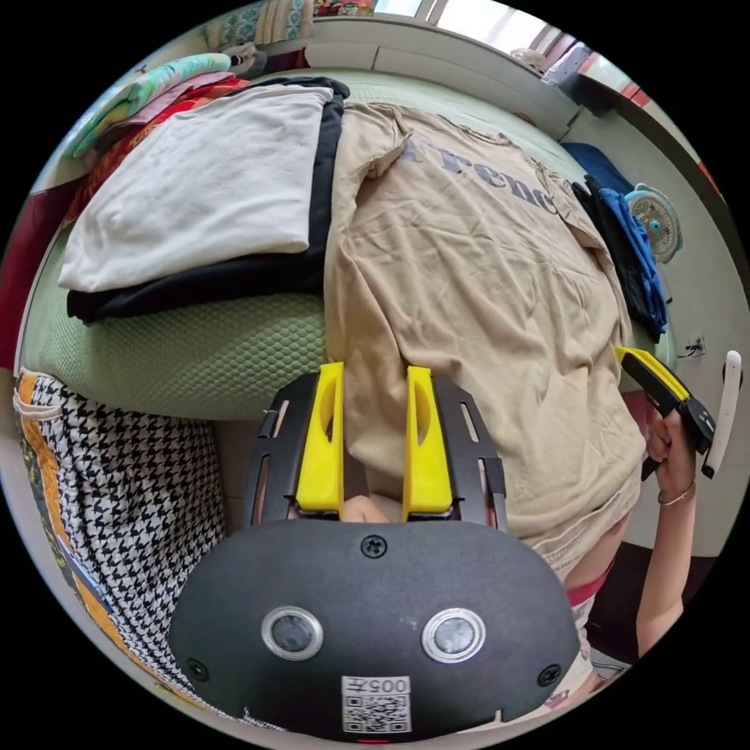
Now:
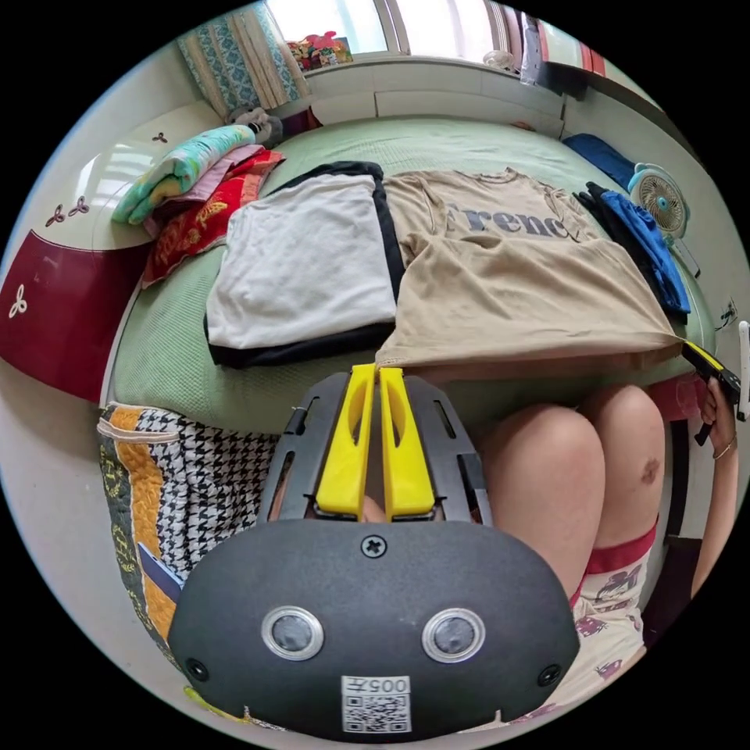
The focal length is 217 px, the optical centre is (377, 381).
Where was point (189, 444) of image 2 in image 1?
[72, 420]
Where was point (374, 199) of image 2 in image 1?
[324, 108]
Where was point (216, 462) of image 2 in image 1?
[102, 443]
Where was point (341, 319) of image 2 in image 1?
[217, 241]
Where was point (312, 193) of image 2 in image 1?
[249, 99]
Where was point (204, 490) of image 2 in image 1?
[93, 478]
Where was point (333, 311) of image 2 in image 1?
[209, 230]
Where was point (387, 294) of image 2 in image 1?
[297, 210]
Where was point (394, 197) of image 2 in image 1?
[354, 117]
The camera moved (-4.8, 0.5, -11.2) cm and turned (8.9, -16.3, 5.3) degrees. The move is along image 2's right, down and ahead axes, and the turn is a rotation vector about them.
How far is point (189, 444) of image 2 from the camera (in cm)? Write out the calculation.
Same point in image 1: (72, 420)
Lens distortion: too large to triangulate
Depth by eye ~ 34.6 cm
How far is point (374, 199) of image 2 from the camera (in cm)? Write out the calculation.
Same point in image 1: (324, 108)
Lens distortion: too large to triangulate
Depth by eye ~ 33.3 cm
